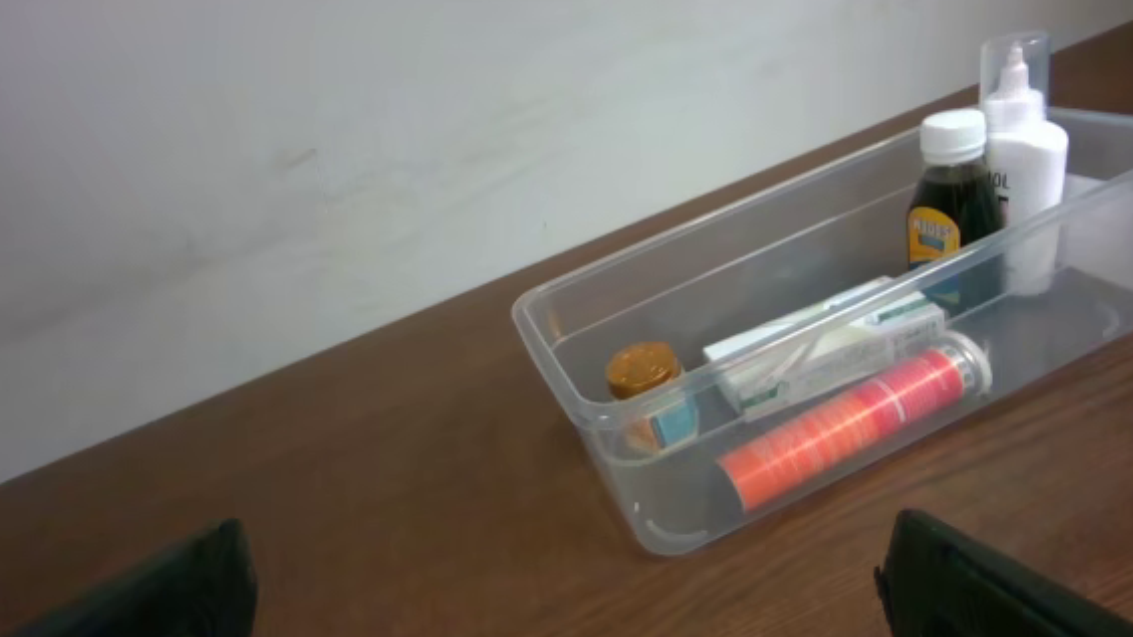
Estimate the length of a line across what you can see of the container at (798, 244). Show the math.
Actual span: about 15.8 cm
Edge pixels: (833, 163), (955, 419)
Span in the image = sqrt((955 - 833)^2 + (419 - 163)^2) = 284 px
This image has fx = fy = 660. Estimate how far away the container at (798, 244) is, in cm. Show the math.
Depth = focal length * actual span / span in the image = 660 * 15.8 / 284 = 36.7 cm
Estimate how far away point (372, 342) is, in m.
0.609
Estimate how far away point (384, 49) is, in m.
0.541
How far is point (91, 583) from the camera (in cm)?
42.1
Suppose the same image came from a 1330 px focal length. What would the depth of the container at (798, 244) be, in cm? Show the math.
Depth = focal length * actual span / span in the image = 1330 * 15.8 / 284 = 74.0 cm
